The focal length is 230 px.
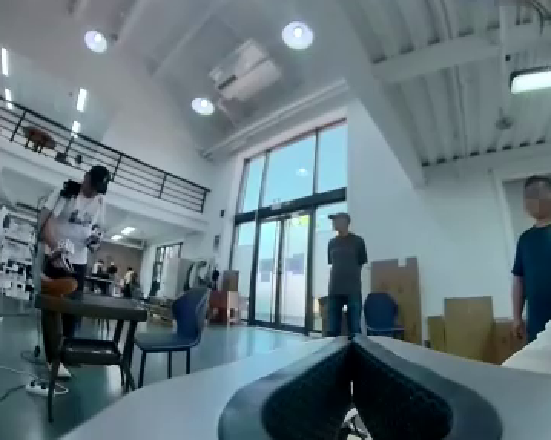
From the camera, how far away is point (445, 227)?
2606 mm

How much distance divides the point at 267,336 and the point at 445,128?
405.9 centimetres

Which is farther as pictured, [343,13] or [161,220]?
[161,220]

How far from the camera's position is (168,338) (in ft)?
5.25

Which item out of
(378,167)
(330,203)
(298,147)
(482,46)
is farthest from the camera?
(298,147)

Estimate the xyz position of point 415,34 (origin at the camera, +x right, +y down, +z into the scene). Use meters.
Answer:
(0.975, -1.467, 1.274)

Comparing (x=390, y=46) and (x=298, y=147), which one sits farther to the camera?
(x=298, y=147)

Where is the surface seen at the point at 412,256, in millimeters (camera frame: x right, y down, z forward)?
(1885, 533, 2833)

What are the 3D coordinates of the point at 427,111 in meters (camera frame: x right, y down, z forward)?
(1.552, -1.198, 1.967)

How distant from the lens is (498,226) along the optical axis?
2.11 m

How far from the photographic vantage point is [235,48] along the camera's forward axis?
15.225ft

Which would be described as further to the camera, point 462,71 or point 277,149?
point 277,149

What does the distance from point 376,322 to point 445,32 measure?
2923mm

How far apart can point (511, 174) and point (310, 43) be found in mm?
4011

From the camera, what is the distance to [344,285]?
7.789 feet

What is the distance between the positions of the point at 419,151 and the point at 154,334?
3497mm

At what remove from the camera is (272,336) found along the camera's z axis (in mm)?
3708

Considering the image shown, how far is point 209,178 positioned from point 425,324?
6553 mm

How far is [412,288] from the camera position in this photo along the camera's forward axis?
8.367 ft

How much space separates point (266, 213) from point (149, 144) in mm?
3727

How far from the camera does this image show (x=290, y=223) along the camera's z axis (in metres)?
4.84

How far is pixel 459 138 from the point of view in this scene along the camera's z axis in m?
2.19

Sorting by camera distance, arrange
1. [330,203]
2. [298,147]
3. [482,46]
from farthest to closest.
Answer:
1. [298,147]
2. [330,203]
3. [482,46]
